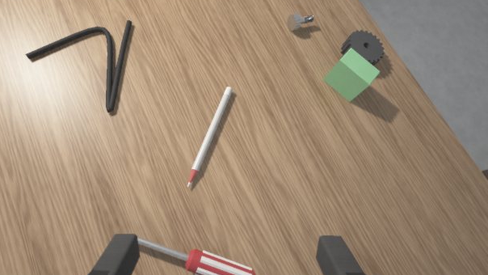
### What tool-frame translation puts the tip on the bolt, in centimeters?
right by 8.4 / up by 11.4 / forward by 26.7

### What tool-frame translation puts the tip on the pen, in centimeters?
left by 1.9 / up by 0.0 / forward by 16.4

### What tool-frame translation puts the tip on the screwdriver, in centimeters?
left by 1.5 / down by 8.7 / forward by 7.9

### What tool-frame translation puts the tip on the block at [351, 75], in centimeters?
right by 13.5 / up by 5.4 / forward by 21.1

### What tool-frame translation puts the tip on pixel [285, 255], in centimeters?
right by 5.3 / down by 10.2 / forward by 10.8

